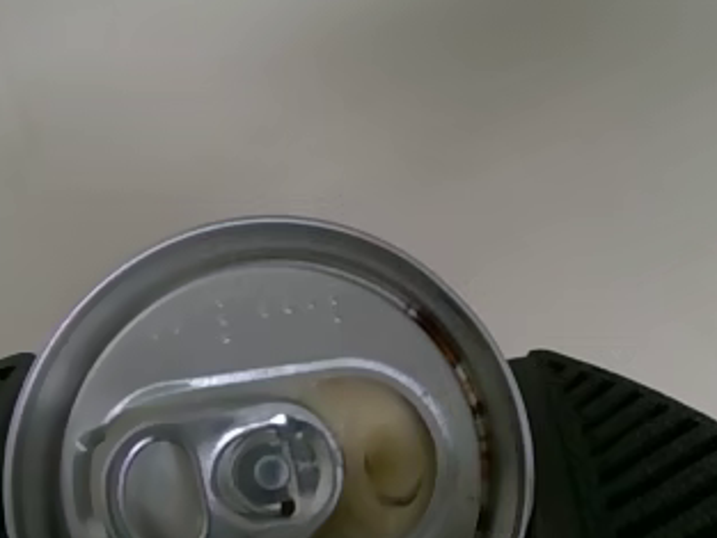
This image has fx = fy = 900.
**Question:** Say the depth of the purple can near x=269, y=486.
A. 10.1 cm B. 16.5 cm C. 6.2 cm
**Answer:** A

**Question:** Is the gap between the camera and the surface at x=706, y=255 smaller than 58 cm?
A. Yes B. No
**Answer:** A

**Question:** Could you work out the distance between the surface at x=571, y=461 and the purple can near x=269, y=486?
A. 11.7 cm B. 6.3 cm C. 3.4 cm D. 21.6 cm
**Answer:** C

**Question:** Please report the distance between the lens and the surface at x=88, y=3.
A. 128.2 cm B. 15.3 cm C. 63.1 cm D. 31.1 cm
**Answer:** D

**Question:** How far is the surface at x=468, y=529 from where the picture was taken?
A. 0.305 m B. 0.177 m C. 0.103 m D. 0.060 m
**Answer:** C

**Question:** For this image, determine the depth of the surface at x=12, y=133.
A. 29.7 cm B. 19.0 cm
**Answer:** A

